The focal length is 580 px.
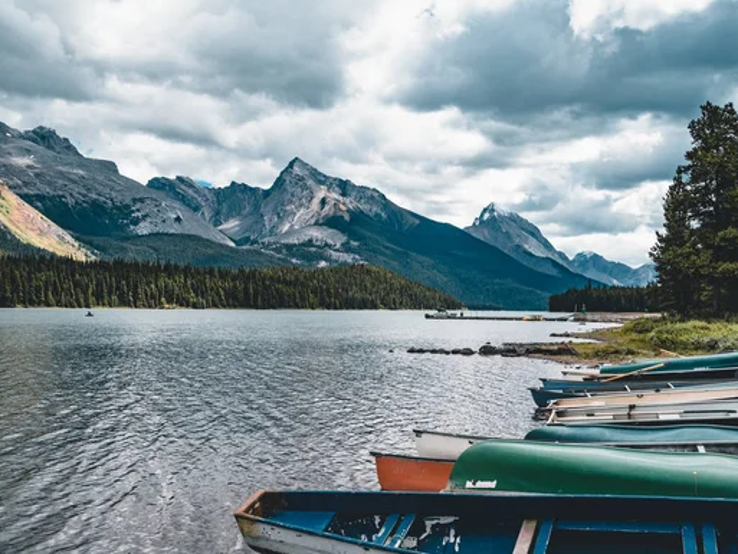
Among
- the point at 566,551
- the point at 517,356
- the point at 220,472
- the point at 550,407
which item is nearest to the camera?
the point at 566,551

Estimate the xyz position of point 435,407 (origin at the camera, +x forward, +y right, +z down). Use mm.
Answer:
(39377, 4428, 8825)

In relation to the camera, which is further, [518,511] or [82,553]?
[82,553]

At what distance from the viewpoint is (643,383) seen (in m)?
36.7

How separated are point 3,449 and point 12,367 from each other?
31780 mm

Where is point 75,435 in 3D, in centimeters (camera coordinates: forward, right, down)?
(2893, -1482, 799)

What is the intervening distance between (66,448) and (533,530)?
23.0 meters

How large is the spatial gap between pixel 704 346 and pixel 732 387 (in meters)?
33.1

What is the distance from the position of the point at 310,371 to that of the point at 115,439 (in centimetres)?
2961

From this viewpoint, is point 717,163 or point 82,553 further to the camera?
point 717,163

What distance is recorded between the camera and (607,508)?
36.6ft

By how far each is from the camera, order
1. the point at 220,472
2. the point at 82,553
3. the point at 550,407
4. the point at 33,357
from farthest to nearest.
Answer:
the point at 33,357, the point at 550,407, the point at 220,472, the point at 82,553

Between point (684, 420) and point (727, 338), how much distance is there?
1445 inches

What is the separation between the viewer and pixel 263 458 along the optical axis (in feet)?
84.4

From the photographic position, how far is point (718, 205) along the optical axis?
75.1m

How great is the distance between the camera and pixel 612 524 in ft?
36.5

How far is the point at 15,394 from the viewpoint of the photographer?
129ft

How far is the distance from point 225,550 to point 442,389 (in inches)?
1295

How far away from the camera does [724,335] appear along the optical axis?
5639cm

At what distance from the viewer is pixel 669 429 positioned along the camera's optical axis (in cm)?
1840

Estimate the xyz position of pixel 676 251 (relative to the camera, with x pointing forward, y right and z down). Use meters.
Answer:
(75.07, 38.98, -3.27)

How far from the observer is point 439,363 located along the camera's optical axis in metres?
67.8

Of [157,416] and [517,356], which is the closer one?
[157,416]
